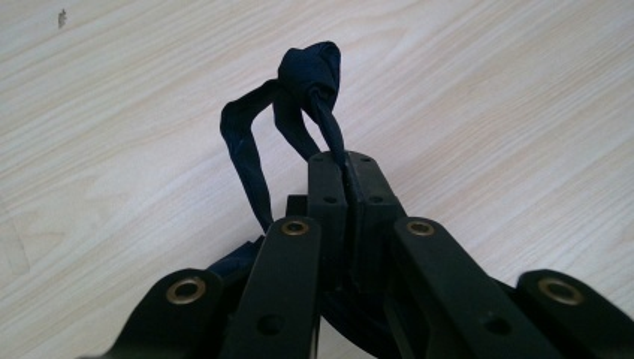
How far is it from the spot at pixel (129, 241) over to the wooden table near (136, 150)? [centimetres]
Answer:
Roughly 5.4 cm
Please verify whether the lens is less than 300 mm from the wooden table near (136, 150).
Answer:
Yes
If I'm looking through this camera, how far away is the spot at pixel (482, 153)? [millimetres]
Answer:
Roughly 184 mm
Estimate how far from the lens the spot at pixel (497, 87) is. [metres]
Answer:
Roughly 0.194 m
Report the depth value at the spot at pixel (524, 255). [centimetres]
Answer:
Roughly 16.7 cm
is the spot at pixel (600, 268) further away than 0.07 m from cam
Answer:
Yes
